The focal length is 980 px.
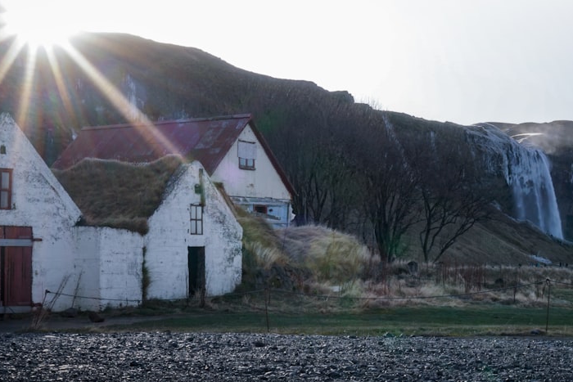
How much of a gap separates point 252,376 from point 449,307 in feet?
61.5

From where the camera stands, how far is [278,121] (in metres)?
59.6

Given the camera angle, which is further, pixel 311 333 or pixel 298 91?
pixel 298 91

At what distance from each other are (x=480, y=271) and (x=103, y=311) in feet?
58.0

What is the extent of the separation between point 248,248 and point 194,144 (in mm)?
12093

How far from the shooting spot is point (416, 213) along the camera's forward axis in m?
72.8

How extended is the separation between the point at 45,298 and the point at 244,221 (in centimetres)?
1202

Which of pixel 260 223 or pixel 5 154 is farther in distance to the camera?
pixel 260 223

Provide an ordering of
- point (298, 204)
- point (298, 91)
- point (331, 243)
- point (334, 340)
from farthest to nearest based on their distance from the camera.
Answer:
point (298, 91) → point (298, 204) → point (331, 243) → point (334, 340)

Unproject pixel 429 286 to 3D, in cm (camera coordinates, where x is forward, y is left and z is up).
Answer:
(3558, -513, -345)

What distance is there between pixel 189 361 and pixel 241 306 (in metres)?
15.6

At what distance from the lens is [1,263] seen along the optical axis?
25.4m

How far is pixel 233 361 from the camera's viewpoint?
14.5 metres

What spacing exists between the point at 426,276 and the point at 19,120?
43.4 metres

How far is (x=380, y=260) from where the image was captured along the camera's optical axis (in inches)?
1631

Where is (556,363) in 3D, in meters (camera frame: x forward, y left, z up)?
(15.23, -4.13, -2.65)

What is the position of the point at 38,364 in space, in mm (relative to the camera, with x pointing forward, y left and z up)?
(13831, 3507, -2459)

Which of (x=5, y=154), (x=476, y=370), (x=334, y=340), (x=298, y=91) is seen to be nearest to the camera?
(x=476, y=370)

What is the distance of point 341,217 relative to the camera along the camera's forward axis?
5898 cm

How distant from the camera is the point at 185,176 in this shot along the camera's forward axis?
102ft

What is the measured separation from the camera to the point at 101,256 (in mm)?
27263

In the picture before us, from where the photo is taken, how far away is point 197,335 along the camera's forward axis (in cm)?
1909

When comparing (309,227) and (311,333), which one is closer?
(311,333)
